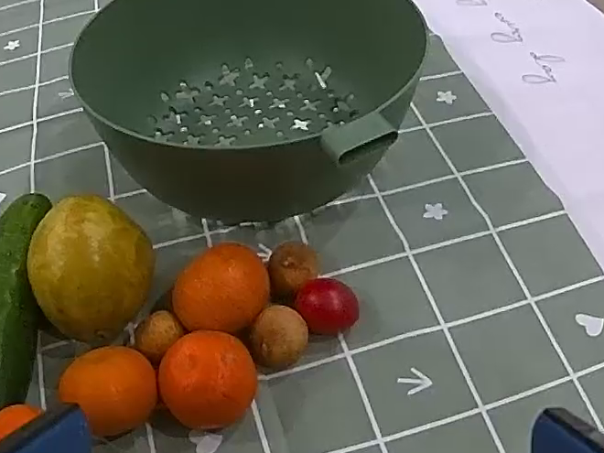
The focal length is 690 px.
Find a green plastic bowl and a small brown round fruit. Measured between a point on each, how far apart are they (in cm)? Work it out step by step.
Green plastic bowl: pixel (249, 88), depth ≈ 45.5 cm
Small brown round fruit: pixel (279, 332), depth ≈ 30.6 cm
Offset across the image ≈ 14.9 cm
Depth offset = 45.5 − 30.6 = 14.9 cm
Total distance = √(offset across the image² + depth offset²) = √(14.9² + 14.9²) = 21.1 cm
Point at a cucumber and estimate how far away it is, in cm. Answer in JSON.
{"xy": [0, 332], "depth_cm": 29.6}
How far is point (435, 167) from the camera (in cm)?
40.1
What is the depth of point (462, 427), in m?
0.296
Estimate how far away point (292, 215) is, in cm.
35.6
